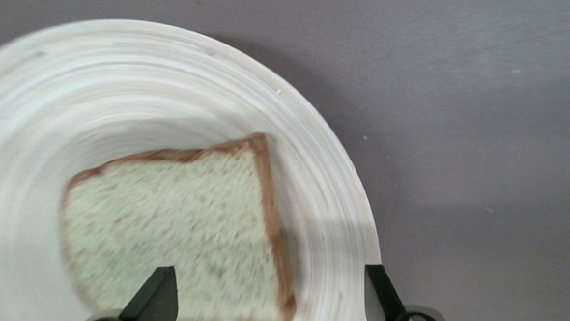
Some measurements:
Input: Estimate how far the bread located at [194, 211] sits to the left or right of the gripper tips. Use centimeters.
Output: 4.7 cm to the left
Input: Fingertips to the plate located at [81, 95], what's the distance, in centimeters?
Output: 15.4 cm
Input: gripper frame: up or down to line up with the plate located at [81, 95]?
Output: up
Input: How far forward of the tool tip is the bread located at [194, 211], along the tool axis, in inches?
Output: 2.1 in
